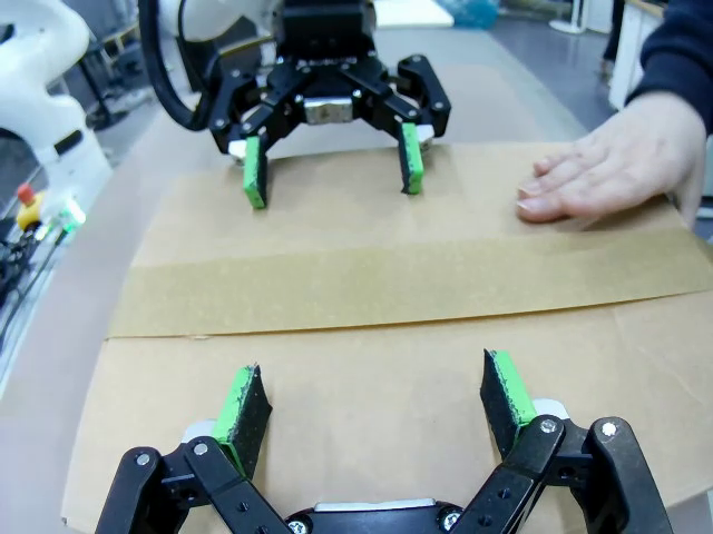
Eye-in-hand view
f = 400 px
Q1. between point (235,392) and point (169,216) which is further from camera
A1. Of point (235,392) and point (169,216), the one farther from the camera is point (169,216).

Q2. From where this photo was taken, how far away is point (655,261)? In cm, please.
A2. In camera coordinates, point (655,261) has a depth of 18cm.

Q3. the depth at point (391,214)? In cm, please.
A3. Point (391,214) sits 22cm from the camera.

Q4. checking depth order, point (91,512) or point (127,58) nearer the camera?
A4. Between point (91,512) and point (127,58), the lens is nearest to point (91,512).

